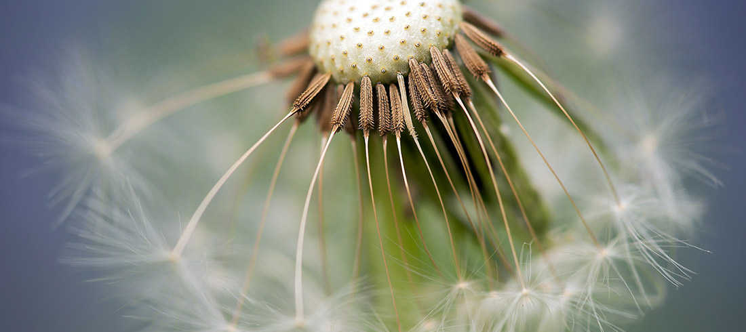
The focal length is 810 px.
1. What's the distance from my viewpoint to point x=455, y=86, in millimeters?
around 47 millimeters
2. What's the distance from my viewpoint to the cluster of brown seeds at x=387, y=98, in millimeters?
around 48 millimeters
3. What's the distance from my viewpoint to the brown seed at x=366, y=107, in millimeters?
around 47 millimeters
